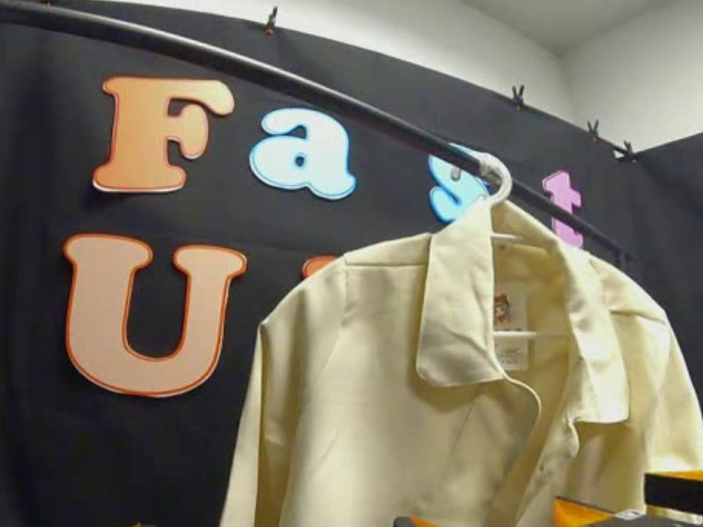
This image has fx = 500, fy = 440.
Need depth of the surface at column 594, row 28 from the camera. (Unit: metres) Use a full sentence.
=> Measured from the camera, the surface at column 594, row 28 is 2.319 metres away.
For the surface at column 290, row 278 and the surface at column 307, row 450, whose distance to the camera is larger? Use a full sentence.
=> Comparing how far the surface at column 290, row 278 and the surface at column 307, row 450 are from the camera, the farther is the surface at column 290, row 278.
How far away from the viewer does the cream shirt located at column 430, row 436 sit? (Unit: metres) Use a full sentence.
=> In camera coordinates, the cream shirt located at column 430, row 436 has a depth of 0.406 metres.
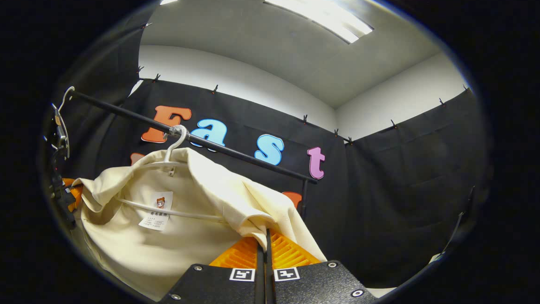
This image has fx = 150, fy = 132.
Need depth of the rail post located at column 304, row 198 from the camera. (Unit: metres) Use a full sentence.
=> Measured from the camera, the rail post located at column 304, row 198 is 0.501 metres away.
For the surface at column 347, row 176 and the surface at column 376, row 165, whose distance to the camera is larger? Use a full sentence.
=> Comparing how far the surface at column 347, row 176 and the surface at column 376, row 165 are from the camera, the farther is the surface at column 347, row 176.
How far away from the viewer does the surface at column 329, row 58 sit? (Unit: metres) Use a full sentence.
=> In camera coordinates, the surface at column 329, row 58 has a depth of 1.730 metres.
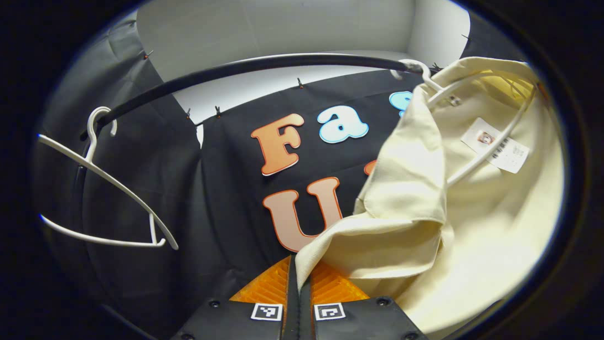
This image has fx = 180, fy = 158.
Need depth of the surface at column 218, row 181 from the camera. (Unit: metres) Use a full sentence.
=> Measured from the camera, the surface at column 218, row 181 is 0.828 metres away.
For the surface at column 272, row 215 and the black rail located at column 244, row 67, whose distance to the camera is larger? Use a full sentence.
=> Comparing how far the surface at column 272, row 215 and the black rail located at column 244, row 67 are from the camera, the farther is the surface at column 272, row 215.
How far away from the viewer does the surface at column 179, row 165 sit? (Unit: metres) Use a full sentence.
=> In camera coordinates, the surface at column 179, row 165 has a depth of 0.676 metres.
